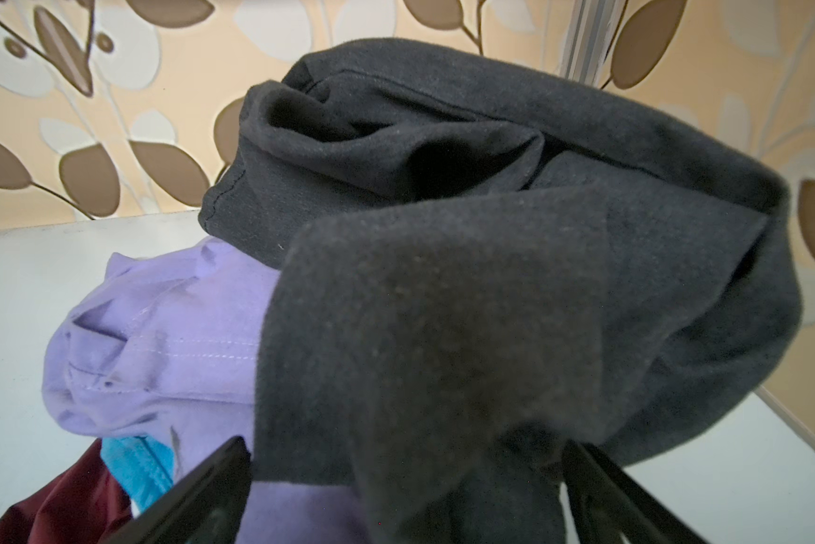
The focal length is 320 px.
How do I get my jaws over to the maroon garment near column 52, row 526? Need all three directions. Reply in plain English. -> It's 162 mm to the left, 76 mm down and 22 mm forward.
